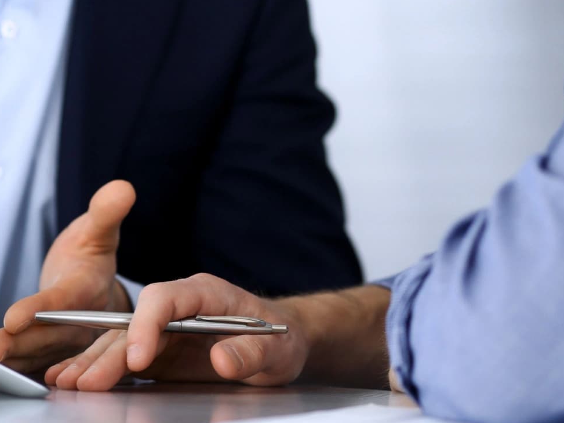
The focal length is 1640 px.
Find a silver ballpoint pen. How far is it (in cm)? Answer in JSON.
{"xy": [175, 325], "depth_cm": 84.7}
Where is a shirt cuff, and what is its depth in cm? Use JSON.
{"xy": [403, 320], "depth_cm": 76.7}
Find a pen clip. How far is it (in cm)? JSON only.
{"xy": [235, 321], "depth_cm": 84.5}
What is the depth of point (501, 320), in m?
0.707
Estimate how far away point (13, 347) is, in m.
0.925
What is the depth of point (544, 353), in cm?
69.8
